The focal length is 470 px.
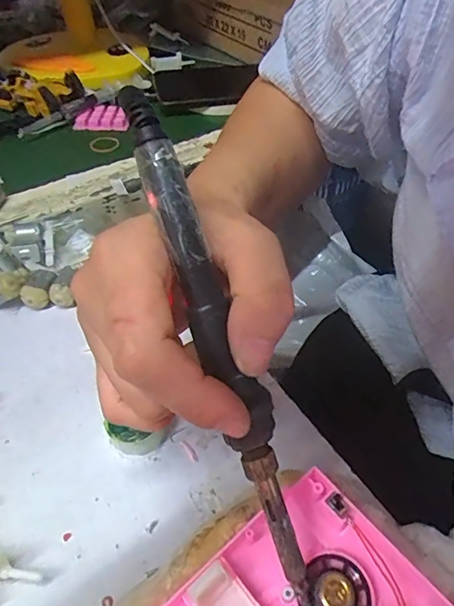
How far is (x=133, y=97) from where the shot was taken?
1.850 ft

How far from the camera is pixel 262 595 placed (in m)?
0.196

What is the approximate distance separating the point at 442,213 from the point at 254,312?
10.6cm

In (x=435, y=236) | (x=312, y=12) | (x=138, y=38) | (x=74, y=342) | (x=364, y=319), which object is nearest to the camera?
(x=435, y=236)

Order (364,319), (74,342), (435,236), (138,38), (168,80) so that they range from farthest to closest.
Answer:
(138,38) > (168,80) > (364,319) > (74,342) > (435,236)

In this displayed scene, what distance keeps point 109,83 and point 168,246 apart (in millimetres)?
488

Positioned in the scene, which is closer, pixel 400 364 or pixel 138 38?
pixel 400 364

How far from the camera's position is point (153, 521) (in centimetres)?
24.9

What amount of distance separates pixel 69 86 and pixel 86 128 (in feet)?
0.197

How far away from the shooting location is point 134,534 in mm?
245

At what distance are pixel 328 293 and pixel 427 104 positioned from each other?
634 millimetres

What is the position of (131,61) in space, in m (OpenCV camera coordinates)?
(-0.130, -0.328, 0.631)

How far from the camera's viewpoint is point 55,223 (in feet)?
1.308

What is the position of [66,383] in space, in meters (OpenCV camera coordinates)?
(-0.100, 0.050, 0.306)

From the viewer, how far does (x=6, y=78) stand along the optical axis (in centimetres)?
57.1

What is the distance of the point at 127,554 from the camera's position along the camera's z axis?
240mm

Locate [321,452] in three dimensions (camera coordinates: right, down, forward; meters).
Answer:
(0.054, 0.084, 0.272)

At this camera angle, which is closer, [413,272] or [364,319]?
[413,272]

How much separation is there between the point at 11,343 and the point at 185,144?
0.853 ft

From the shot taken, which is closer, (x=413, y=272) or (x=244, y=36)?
(x=413, y=272)

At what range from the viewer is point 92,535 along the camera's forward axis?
0.246 meters

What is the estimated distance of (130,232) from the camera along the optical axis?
0.172 m

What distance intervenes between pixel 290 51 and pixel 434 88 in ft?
0.444
